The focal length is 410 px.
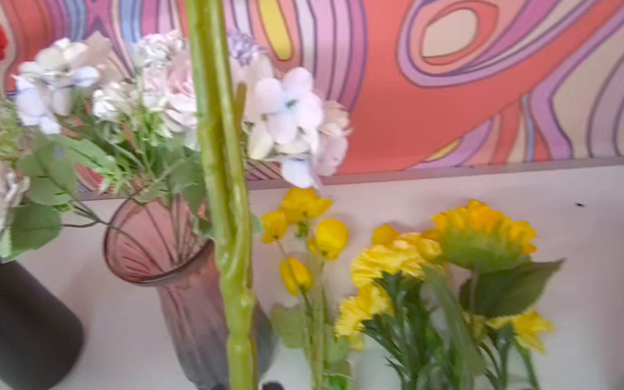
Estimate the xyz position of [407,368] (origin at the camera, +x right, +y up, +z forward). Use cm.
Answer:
(8.2, -14.6, 40.4)

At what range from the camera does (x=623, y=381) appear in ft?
1.35

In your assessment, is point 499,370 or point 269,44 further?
point 269,44

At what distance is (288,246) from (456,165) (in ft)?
0.88

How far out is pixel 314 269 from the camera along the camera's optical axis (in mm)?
513

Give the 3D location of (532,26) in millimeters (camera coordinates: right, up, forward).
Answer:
(240, 178, 503)

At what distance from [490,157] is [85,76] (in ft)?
1.77

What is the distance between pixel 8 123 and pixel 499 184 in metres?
0.56

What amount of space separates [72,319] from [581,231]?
24.19 inches

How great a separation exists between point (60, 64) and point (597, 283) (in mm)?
549

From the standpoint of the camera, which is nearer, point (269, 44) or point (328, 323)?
point (328, 323)

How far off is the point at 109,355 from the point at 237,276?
0.48 meters

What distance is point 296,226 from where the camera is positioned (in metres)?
0.57

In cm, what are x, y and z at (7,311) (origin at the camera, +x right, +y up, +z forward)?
(-31.9, -11.5, 39.1)

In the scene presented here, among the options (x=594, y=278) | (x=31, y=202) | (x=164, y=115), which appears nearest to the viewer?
(x=164, y=115)

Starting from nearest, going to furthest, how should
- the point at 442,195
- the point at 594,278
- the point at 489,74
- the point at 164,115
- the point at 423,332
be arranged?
the point at 164,115
the point at 423,332
the point at 594,278
the point at 489,74
the point at 442,195

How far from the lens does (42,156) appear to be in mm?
279

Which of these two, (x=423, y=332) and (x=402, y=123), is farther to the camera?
(x=402, y=123)

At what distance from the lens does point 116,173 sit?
0.952 ft

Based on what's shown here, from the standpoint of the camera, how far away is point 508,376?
43.7 centimetres

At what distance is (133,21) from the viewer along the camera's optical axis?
1.641ft

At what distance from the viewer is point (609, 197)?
1.851 feet

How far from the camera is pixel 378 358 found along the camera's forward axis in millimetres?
459
